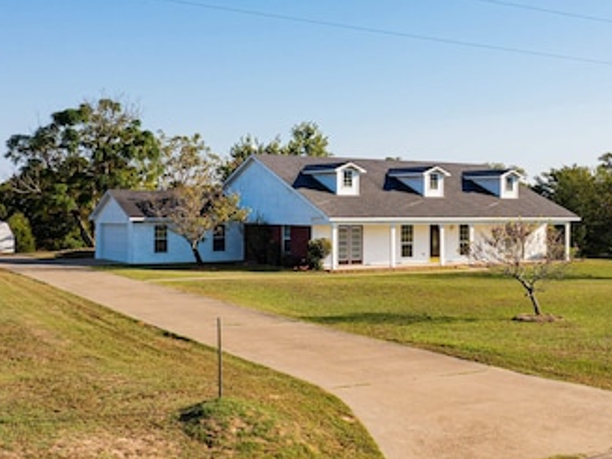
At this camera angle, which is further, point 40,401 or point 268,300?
point 268,300

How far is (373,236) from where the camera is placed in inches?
1406

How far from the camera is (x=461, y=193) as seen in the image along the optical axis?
40.7 metres

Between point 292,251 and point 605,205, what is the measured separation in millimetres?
23653

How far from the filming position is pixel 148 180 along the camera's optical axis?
165 feet

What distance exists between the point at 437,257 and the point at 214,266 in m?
10.8

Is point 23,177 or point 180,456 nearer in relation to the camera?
point 180,456

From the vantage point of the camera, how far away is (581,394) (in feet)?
33.3

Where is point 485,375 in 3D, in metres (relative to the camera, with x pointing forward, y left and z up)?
(11.29, -2.66, -2.16)

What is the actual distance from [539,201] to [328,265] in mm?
14972

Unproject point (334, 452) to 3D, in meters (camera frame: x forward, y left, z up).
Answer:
(7.67, -0.28, -2.20)

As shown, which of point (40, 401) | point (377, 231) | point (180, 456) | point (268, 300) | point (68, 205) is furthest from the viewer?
point (68, 205)

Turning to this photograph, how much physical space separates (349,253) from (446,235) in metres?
5.66

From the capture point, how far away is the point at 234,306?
1984 cm

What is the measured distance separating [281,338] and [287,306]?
5.38 metres

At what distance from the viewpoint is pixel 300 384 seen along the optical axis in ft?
34.4

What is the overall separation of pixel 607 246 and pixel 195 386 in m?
43.8

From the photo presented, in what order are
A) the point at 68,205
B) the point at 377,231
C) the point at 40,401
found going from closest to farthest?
the point at 40,401 → the point at 377,231 → the point at 68,205

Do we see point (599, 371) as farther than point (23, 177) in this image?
No

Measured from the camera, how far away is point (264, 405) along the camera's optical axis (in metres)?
8.73

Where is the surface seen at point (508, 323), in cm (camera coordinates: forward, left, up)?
(1672, -445, -206)

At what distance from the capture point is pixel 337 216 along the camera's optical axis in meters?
33.5

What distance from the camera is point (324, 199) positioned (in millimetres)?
35306
